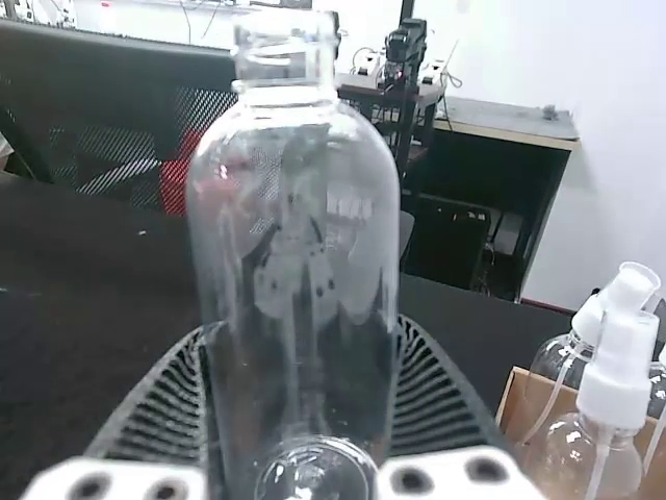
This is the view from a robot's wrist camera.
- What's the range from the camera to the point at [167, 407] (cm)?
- ~9.5 cm
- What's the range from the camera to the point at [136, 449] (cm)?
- ~8.5 cm
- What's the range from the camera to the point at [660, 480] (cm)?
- ~29.0 cm
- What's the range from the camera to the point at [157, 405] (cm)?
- ~9.5 cm
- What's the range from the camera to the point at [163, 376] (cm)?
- ~10.1 cm
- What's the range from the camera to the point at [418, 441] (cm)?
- ~9.0 cm
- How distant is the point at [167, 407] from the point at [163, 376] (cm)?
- ~0.8 cm
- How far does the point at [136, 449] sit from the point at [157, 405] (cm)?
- ~1.1 cm
